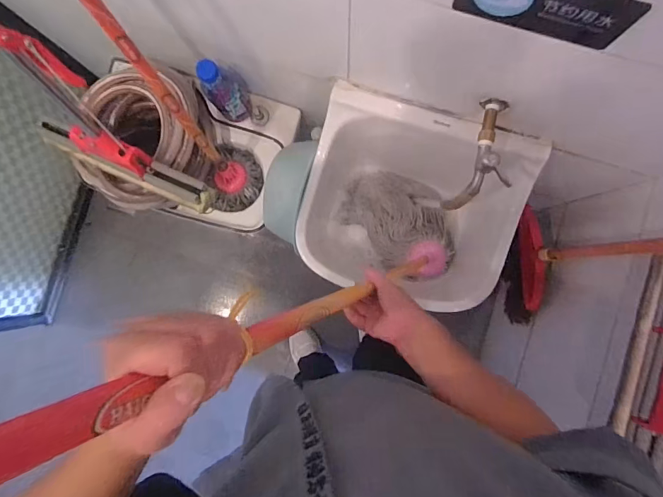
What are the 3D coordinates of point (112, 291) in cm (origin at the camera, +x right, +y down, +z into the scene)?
(-73.6, 14.4, 139.1)

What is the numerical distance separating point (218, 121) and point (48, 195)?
24.27 inches

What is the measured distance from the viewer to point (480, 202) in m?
0.898

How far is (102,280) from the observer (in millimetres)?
1382

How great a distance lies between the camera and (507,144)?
0.749 metres

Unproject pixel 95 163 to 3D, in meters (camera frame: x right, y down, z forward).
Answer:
(-0.493, -0.178, 0.862)

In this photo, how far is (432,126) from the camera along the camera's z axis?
2.487 feet

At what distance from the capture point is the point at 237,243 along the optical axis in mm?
1288

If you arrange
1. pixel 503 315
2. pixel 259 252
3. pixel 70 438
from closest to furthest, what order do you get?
pixel 70 438, pixel 503 315, pixel 259 252

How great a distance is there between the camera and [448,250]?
1014 mm

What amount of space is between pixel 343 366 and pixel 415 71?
2.837 feet

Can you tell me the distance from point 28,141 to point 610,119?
1.315 m

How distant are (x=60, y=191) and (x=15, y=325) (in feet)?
1.444

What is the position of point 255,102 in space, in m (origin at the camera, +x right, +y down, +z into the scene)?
(-0.172, -0.331, 0.936)

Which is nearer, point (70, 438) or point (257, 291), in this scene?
point (70, 438)

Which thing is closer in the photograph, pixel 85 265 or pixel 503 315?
pixel 503 315

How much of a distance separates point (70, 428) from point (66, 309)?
1.390 metres

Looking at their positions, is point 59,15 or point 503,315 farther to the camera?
point 503,315

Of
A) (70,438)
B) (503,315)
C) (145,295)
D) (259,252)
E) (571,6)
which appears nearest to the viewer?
(70,438)

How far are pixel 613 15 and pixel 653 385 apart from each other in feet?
1.608

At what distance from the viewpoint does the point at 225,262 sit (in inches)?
51.63

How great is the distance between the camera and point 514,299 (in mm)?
1069

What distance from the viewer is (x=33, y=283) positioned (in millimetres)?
1262
